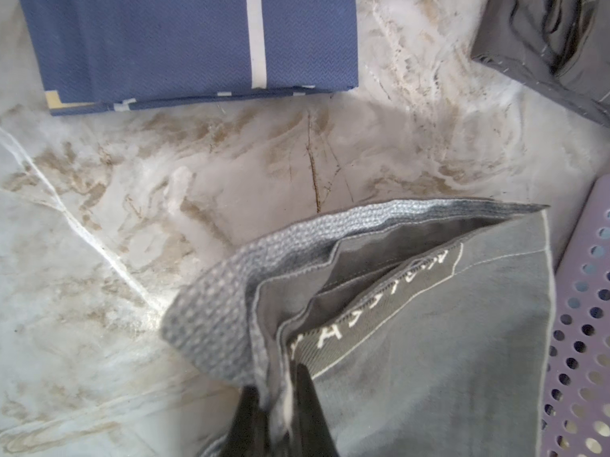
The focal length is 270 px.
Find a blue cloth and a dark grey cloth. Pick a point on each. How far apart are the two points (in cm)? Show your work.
Blue cloth: at (148, 42), depth ≈ 14.3 cm
Dark grey cloth: at (572, 35), depth ≈ 17.9 cm
Gap in the image plane ≈ 26.6 cm
Depth gap = 17.9 − 14.3 = 3.6 cm
Distance = √(gap in the image plane² + depth gap²) = √(26.6² + 3.6²) = 26.8 cm
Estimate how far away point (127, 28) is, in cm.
14.0
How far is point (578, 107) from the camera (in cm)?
19.8
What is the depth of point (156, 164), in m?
0.166
